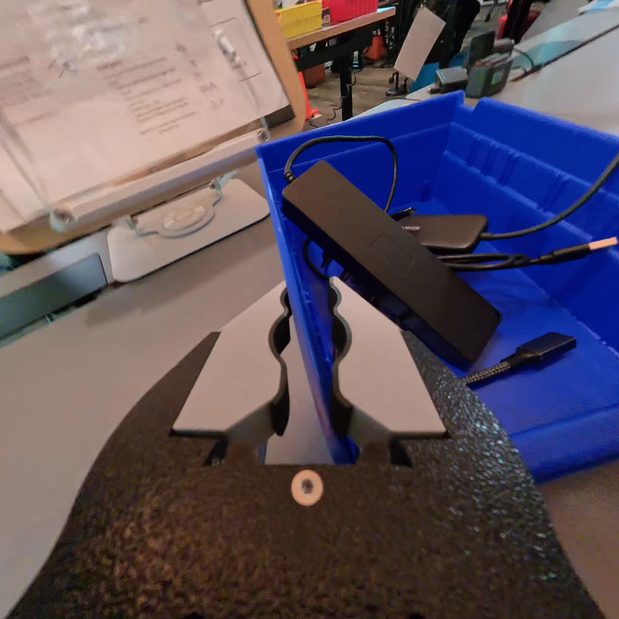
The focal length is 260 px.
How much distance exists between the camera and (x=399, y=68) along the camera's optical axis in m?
2.570

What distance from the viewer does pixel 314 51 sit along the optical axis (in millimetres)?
1505

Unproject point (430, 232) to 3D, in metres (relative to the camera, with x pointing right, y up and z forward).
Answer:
(0.101, 0.064, 0.217)

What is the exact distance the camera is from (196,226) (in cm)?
36.0

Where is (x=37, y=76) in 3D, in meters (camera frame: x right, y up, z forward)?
(-0.207, 0.178, 0.198)

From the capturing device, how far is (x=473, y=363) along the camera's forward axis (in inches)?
7.25

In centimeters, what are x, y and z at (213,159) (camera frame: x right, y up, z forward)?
(-9.1, 14.2, 24.5)

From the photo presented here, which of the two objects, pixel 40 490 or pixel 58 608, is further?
pixel 40 490

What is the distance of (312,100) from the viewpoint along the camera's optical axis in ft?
11.503

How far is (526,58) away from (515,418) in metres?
0.949

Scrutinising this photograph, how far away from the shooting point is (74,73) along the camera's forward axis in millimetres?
206

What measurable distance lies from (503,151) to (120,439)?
30.8cm

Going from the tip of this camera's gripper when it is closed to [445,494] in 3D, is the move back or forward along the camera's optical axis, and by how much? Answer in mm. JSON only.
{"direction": "back", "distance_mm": 103}

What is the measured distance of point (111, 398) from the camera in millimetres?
215

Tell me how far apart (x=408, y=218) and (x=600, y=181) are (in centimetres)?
11.9

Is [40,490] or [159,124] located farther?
[159,124]

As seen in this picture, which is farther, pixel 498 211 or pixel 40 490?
pixel 498 211

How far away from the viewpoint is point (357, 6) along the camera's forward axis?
150.0 centimetres

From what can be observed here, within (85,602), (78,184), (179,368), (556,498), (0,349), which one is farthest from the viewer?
(0,349)

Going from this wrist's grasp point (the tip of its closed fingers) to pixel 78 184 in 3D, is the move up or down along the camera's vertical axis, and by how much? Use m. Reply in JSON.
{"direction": "up", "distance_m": 0.089}

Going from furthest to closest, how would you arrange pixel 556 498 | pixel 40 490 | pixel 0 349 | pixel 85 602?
1. pixel 0 349
2. pixel 40 490
3. pixel 556 498
4. pixel 85 602

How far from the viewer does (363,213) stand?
18.0cm

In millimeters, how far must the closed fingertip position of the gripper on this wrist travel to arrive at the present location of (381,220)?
76

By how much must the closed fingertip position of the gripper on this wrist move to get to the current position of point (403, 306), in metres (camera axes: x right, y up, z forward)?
(0.063, -0.013, 0.022)

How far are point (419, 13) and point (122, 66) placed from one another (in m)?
3.423

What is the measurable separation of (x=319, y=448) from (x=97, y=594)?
143mm

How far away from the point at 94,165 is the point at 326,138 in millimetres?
197
